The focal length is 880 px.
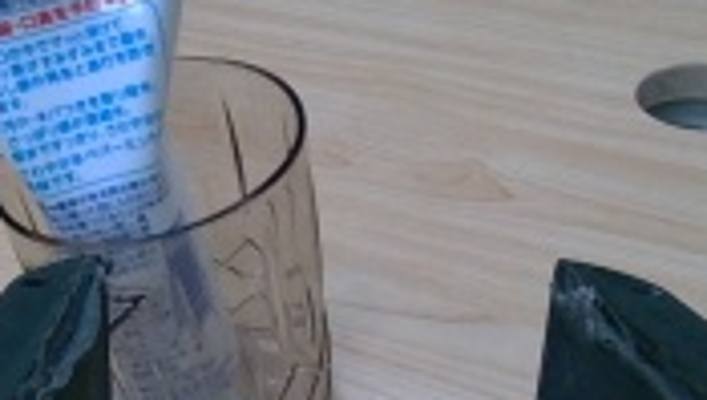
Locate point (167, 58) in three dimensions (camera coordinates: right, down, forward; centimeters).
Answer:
(-3.8, -2.9, 17.9)

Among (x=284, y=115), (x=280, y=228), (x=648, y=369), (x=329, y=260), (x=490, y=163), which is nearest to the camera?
(x=648, y=369)

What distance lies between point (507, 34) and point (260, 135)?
0.225m

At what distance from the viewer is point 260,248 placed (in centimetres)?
19.5

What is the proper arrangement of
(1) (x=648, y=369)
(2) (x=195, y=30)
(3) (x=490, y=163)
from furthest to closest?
(2) (x=195, y=30) → (3) (x=490, y=163) → (1) (x=648, y=369)

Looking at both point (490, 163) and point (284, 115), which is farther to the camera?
point (490, 163)

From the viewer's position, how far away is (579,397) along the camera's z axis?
0.303 ft

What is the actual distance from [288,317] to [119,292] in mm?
47

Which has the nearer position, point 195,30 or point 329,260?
point 329,260

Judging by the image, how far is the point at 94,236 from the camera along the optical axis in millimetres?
185

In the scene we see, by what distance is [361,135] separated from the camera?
38.0 centimetres

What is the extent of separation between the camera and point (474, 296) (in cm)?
29.9

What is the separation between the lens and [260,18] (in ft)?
1.560

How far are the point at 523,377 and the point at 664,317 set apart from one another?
7.32 inches

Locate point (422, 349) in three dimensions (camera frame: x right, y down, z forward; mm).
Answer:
(21, 48, 282)

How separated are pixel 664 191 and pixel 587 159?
0.032 meters

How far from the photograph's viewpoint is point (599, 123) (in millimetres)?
370

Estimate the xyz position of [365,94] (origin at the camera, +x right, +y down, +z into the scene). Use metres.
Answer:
(0.004, -0.046, 0.405)

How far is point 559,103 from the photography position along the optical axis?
38.5 centimetres

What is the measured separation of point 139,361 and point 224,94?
77 mm

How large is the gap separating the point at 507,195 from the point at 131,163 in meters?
0.188

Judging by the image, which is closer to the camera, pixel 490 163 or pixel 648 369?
pixel 648 369

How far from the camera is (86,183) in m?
0.180
